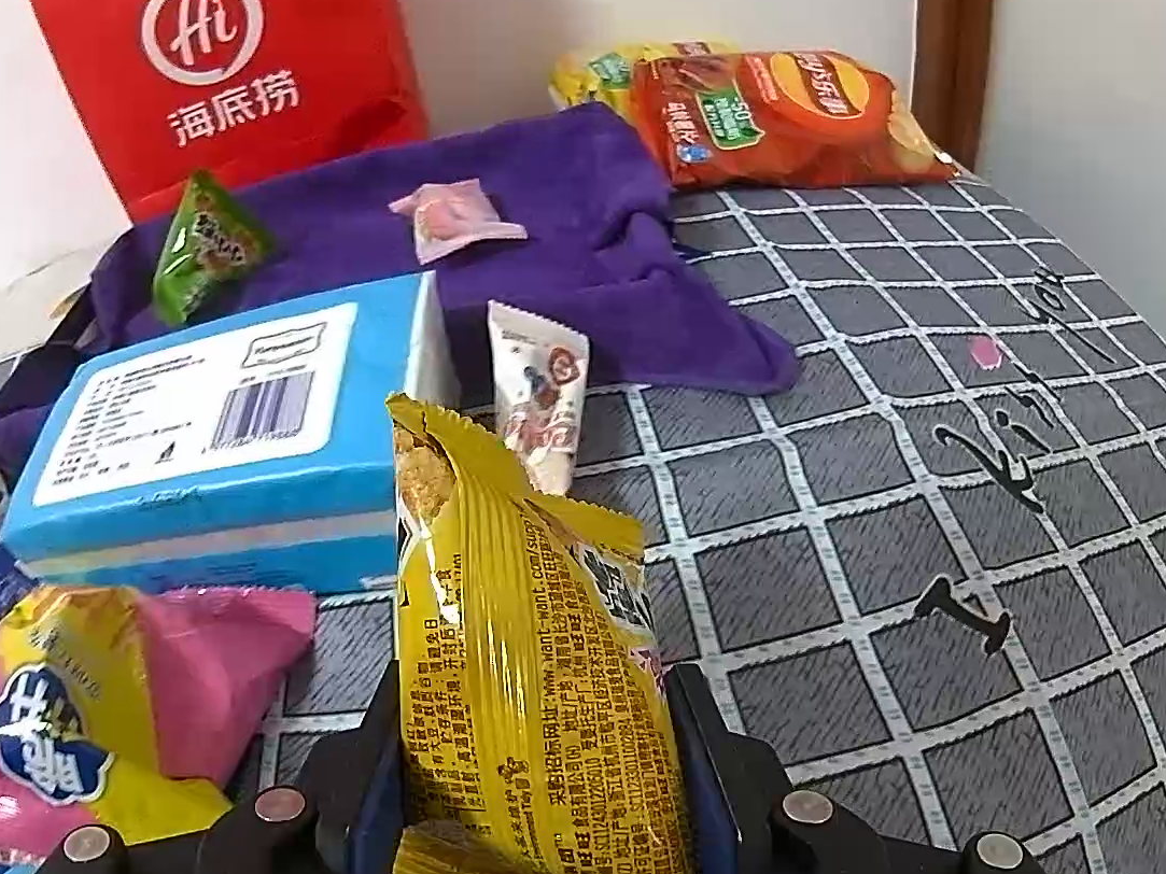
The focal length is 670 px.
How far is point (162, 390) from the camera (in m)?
0.189
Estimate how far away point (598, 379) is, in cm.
24.4
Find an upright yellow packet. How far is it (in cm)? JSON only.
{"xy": [532, 694], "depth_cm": 8.9}
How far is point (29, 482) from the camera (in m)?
0.177
